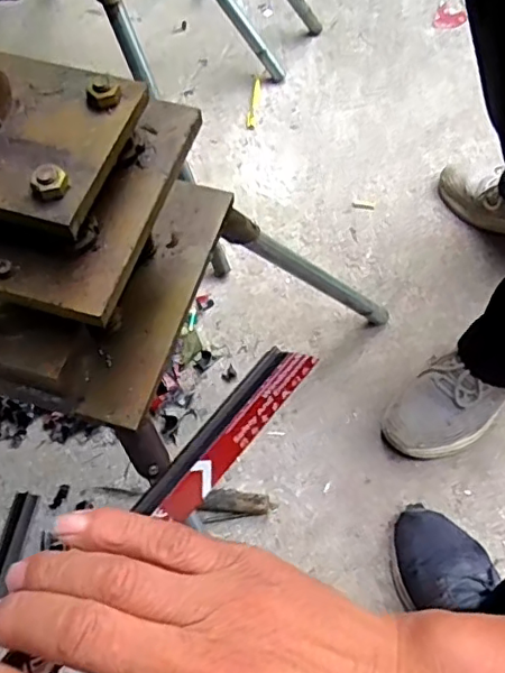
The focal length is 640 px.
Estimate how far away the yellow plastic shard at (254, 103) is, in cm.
117.0
